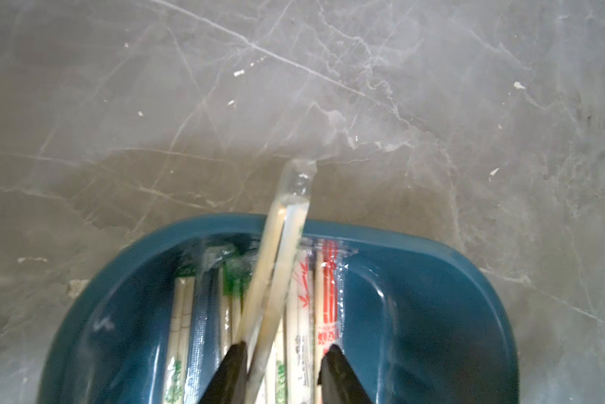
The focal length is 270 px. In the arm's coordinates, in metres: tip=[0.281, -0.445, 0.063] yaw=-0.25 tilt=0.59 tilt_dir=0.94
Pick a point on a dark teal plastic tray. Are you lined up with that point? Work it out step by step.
Dark teal plastic tray: at (427, 340)
Going straight down, the gripper lands at: (276, 355)
Gap right in the image ≈ 0.084 m
Gap up in the image ≈ -0.010 m (measured parallel to the ground, though from here the point appears above the landing spot)
Image right, in the arm's axes = (cos(yaw), sin(yaw)) = (cos(-0.25), sin(-0.25)) = (0.969, -0.247)
Image up, in the arm's axes = (-sin(yaw), cos(yaw)) = (0.247, 0.969)
Move = gap right * image right + gap up * image up = 0.084 * (0.969, -0.247) + (-0.010) * (0.247, 0.969) = (0.079, -0.030) m
New position = tip + move = (0.281, -0.445) + (0.079, -0.030) = (0.360, -0.475) m
Length of the move = sqrt(0.079^2 + (-0.030)^2) = 0.085 m
Lined up (within 0.02 m)? 0.085 >= 0.02, so no
